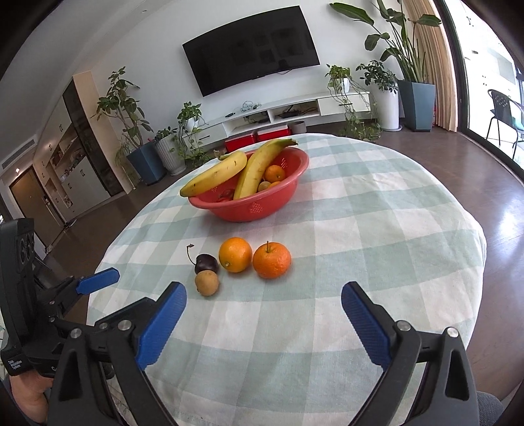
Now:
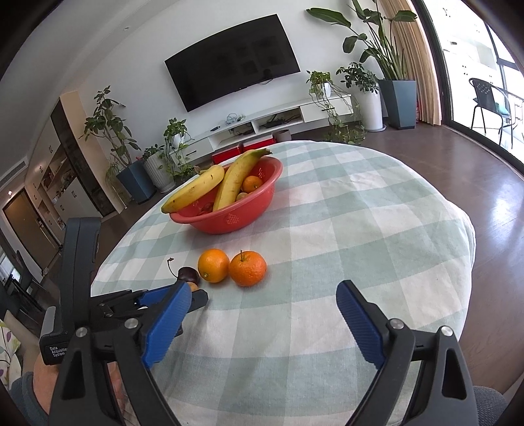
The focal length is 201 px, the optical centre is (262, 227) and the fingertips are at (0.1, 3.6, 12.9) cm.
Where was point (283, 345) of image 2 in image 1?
[306, 341]
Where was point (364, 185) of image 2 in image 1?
[386, 186]
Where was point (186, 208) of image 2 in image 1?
[206, 193]
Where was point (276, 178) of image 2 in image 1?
[303, 170]
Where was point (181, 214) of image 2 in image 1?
[200, 199]
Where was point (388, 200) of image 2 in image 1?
[410, 203]
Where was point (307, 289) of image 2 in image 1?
[331, 285]
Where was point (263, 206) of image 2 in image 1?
[286, 197]
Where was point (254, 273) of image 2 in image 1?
[280, 266]
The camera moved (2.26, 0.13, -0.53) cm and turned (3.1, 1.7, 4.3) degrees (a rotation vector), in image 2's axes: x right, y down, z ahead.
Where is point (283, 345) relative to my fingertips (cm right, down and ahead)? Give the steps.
Same point in image 1: (306, 341)
Lens distortion: too large to triangulate
Estimated depth ~ 14.9 cm
Right of the camera ~ 1.7 cm
Down from the camera ~ 10.0 cm
Offset = (right, down, depth) - fingertips = (1.7, 10.0, 14.9) - (0.1, 3.6, 12.9) = (1.6, 6.4, 2.0) cm
Between the fingers? no
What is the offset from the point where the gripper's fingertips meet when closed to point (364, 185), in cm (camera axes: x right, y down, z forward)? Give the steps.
Same point in image 1: (386, 186)
Lens distortion: too large to triangulate
Estimated depth ~ 28.1 cm
Right of the camera ~ 15.8 cm
Down from the camera ~ -6.5 cm
Offset = (right, down, depth) - fingertips = (15.8, -6.5, 28.1) - (0.1, 3.6, 12.9) = (15.7, -10.1, 15.2) cm
Between the fingers? no
